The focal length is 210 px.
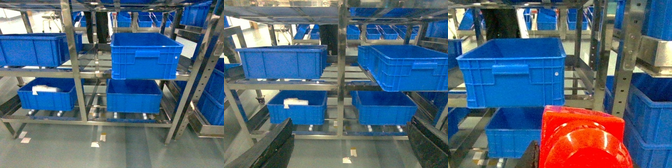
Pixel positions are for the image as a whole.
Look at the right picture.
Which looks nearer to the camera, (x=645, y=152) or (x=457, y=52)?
(x=645, y=152)

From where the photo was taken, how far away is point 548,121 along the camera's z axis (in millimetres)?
81

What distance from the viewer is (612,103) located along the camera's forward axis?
0.84m

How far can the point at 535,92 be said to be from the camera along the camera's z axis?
25.81 inches

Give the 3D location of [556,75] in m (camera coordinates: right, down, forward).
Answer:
(-0.012, -0.023, 0.644)

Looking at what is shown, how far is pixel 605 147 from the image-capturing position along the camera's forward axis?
0.06 meters

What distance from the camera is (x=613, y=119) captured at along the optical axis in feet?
0.25

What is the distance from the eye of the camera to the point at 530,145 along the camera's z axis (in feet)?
0.27

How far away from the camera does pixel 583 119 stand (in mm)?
78

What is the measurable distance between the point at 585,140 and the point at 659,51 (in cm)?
63.0

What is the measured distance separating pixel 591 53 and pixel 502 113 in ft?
2.15

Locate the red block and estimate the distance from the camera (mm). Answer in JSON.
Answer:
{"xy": [584, 164], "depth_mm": 63}

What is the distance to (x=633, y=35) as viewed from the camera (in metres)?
0.72

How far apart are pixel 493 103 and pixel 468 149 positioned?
671 millimetres

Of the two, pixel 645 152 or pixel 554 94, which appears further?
pixel 645 152

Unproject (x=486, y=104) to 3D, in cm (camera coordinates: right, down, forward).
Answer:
(-23.9, 6.8, 66.9)

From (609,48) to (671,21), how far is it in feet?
0.62

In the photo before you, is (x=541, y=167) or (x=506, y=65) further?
(x=506, y=65)
